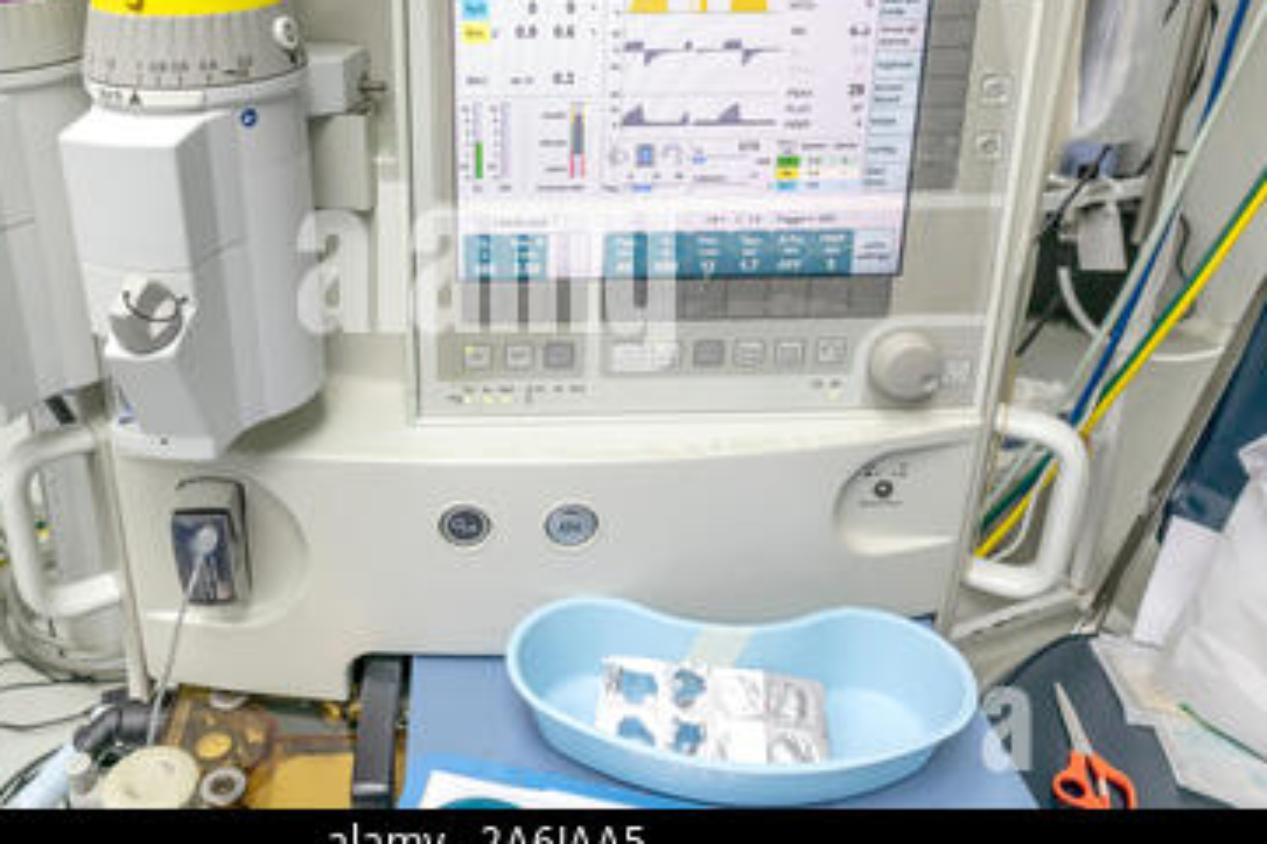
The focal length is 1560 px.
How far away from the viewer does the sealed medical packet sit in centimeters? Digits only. 82
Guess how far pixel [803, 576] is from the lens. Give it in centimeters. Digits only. 88
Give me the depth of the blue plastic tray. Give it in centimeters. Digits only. 86
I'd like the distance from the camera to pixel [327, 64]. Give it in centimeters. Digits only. 80
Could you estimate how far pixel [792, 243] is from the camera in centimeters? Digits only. 84
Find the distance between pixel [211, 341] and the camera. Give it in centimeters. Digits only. 76
